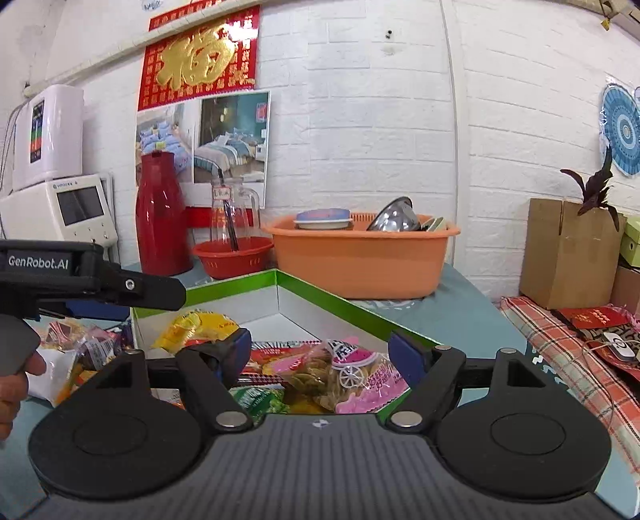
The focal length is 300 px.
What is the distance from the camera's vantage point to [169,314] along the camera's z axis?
0.329 metres

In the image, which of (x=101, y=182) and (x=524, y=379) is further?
(x=101, y=182)

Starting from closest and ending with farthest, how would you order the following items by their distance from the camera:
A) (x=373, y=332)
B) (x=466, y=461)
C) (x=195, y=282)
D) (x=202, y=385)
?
1. (x=466, y=461)
2. (x=202, y=385)
3. (x=373, y=332)
4. (x=195, y=282)

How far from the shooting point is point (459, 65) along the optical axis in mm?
548

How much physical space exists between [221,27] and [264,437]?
2.834 ft

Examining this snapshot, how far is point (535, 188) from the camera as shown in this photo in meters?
0.606

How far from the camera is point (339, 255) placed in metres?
0.440

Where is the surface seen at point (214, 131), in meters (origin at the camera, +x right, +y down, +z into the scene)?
(-0.260, -0.310, 0.638)

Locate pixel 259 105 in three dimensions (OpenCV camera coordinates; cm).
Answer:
(-14.4, -35.7, 61.2)

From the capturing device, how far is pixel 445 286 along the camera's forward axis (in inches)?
20.47

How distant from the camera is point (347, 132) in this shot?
63.3 centimetres

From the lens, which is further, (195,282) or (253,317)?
(195,282)

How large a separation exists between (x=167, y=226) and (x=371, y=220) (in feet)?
1.521

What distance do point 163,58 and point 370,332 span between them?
0.862m

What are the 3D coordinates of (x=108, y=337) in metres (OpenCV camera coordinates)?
(-0.256, 0.091, 0.282)

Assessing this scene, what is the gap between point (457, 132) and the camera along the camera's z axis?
59.6 centimetres

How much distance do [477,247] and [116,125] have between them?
106.4 cm

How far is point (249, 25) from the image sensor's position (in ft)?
1.850

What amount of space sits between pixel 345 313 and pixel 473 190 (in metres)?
0.518

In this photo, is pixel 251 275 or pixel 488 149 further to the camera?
pixel 488 149

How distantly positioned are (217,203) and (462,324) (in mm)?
527

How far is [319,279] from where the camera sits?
1.532 ft

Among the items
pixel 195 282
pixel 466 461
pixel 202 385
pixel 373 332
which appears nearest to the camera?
pixel 466 461
